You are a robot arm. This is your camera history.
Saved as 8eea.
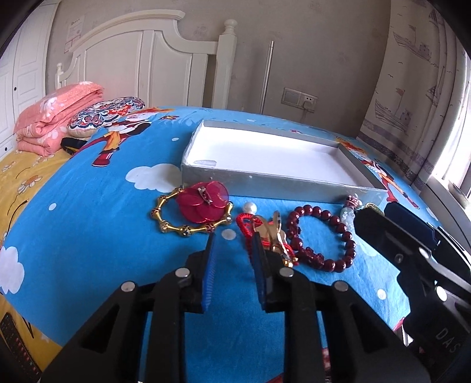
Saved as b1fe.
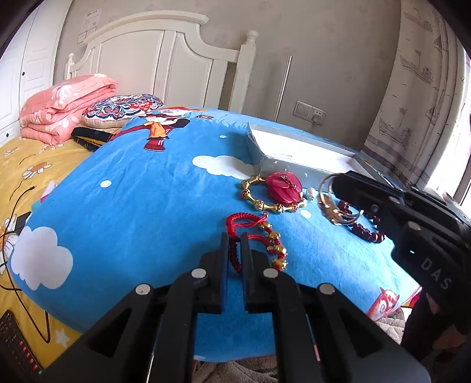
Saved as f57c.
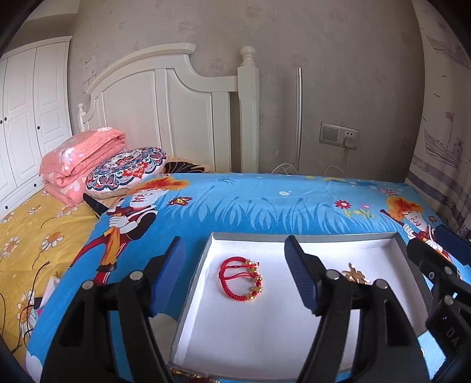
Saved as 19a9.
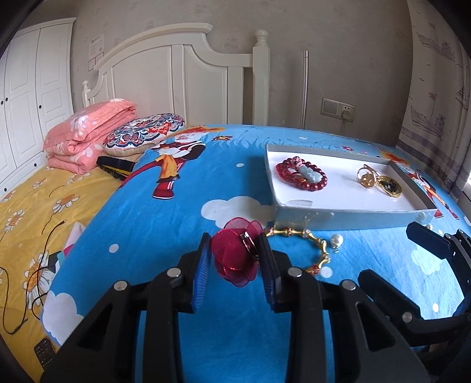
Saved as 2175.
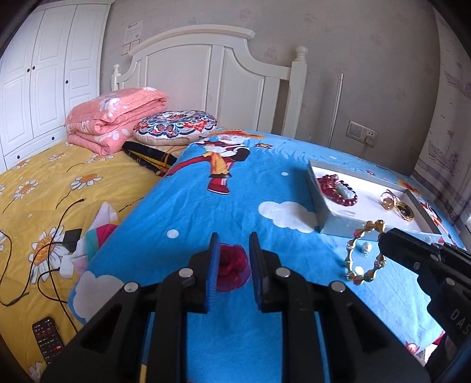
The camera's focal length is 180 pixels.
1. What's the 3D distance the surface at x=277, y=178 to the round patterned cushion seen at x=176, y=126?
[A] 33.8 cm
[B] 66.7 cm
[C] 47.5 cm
[C] 47.5 cm
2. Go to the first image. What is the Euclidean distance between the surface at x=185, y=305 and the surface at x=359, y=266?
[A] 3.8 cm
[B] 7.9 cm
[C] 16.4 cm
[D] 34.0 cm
[C] 16.4 cm
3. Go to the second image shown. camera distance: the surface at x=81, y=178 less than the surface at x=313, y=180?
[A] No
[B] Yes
[B] Yes
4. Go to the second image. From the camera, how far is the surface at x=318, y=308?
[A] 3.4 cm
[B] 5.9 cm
[B] 5.9 cm
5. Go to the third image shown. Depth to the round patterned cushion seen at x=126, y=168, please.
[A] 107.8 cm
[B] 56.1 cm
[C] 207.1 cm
[B] 56.1 cm
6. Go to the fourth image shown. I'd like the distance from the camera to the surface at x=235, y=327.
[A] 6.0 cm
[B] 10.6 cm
[B] 10.6 cm
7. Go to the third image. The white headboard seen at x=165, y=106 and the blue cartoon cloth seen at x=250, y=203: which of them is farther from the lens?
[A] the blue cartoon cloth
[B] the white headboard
[B] the white headboard
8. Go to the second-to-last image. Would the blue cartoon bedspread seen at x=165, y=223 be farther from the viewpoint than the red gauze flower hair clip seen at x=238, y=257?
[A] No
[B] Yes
[B] Yes
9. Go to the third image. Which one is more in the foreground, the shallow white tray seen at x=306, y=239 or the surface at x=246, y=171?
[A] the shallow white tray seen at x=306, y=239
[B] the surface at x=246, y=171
[A] the shallow white tray seen at x=306, y=239
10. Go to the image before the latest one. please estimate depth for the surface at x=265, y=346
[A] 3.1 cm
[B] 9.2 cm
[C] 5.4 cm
[B] 9.2 cm
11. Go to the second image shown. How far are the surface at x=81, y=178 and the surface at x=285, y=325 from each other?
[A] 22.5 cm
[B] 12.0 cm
[A] 22.5 cm
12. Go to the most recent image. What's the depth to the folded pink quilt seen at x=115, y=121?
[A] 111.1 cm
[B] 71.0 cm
[B] 71.0 cm
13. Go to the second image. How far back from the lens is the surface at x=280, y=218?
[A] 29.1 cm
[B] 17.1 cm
[B] 17.1 cm
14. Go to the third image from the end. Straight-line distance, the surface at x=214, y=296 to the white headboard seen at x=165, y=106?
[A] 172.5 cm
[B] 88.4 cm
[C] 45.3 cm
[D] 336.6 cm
[B] 88.4 cm
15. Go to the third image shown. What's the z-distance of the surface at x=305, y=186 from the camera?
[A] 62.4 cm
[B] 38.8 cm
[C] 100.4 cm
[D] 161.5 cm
[B] 38.8 cm
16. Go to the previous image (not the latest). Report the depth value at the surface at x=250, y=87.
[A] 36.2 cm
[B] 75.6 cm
[B] 75.6 cm
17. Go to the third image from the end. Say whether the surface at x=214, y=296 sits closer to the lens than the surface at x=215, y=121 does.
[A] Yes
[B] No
[A] Yes
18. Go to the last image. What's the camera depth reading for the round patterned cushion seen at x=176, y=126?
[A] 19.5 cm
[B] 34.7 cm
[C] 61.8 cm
[C] 61.8 cm
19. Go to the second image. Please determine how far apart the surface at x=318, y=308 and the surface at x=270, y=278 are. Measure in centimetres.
2.6 cm
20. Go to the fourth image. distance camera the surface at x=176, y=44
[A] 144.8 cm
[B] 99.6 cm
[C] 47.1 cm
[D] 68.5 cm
[D] 68.5 cm
